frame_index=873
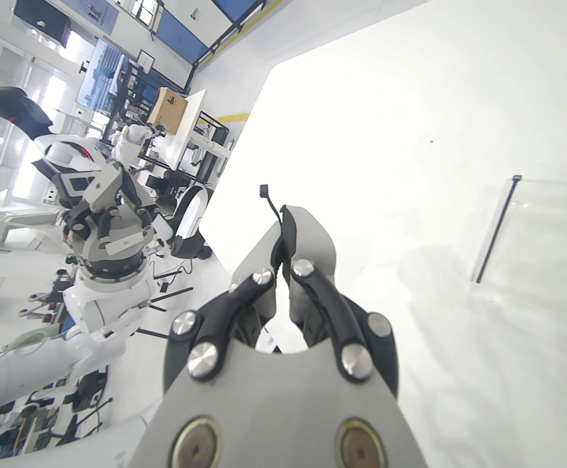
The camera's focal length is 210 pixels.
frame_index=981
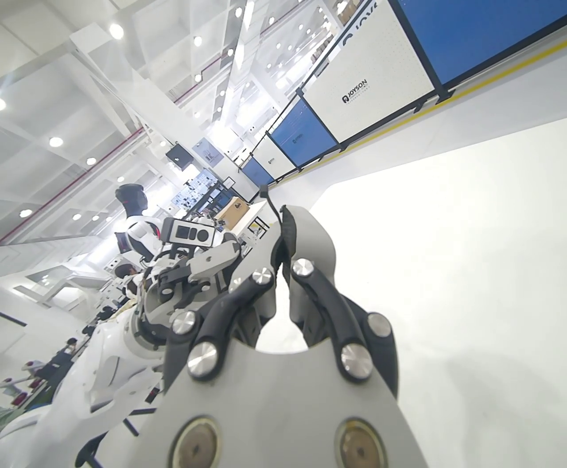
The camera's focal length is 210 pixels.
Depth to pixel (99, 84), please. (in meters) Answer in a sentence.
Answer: The distance from the camera to pixel (99, 84) comes out to 3.38 m.
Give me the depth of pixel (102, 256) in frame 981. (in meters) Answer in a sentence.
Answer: Seen from the camera, pixel (102, 256) in frame 981 lies at a depth of 5.06 m.
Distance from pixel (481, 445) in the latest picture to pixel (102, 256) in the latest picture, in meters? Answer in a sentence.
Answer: From pixel (102, 256) in the latest picture to pixel (481, 445) in the latest picture it is 6.98 m.
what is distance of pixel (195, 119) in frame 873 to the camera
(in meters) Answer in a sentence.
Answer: The distance from the camera to pixel (195, 119) in frame 873 comes out to 1.42 m.
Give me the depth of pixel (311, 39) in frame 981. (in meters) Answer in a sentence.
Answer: As far as I can tell, pixel (311, 39) in frame 981 is 5.46 m from the camera.
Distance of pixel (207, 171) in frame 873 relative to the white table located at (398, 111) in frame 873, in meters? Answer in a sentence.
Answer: Measured in 3D, the distance from the white table located at (398, 111) in frame 873 to pixel (207, 171) in frame 873 is 2.49 m.
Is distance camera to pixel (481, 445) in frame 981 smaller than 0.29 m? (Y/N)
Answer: Y
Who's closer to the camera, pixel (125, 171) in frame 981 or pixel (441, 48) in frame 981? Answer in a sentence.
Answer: Of pixel (125, 171) in frame 981 and pixel (441, 48) in frame 981, the lower depth value goes to pixel (441, 48) in frame 981.
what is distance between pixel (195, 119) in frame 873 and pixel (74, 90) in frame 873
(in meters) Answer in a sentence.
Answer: The segment joining pixel (195, 119) in frame 873 and pixel (74, 90) in frame 873 has a length of 4.50 m.
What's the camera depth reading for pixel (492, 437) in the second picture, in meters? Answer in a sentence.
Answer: From where the picture was taken, pixel (492, 437) in the second picture is about 0.14 m away.
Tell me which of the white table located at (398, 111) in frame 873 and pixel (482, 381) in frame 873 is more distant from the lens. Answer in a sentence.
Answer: Of the white table located at (398, 111) in frame 873 and pixel (482, 381) in frame 873, the one farther from the camera is the white table located at (398, 111) in frame 873.
